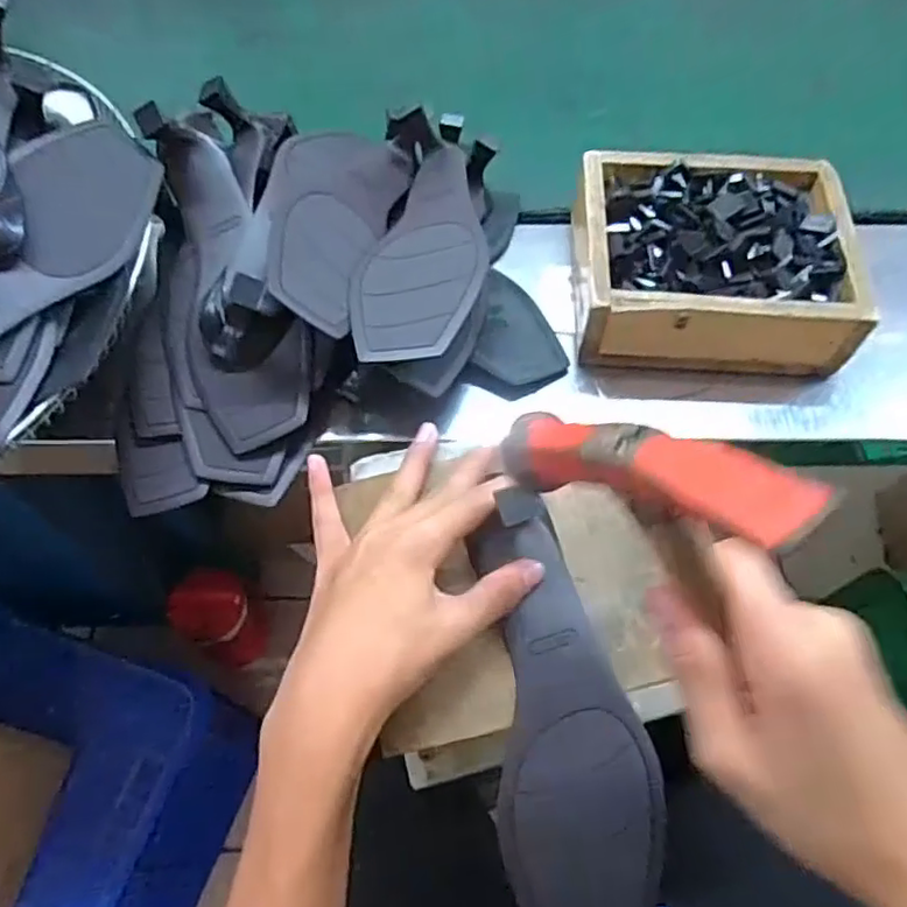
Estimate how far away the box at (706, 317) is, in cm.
50.2
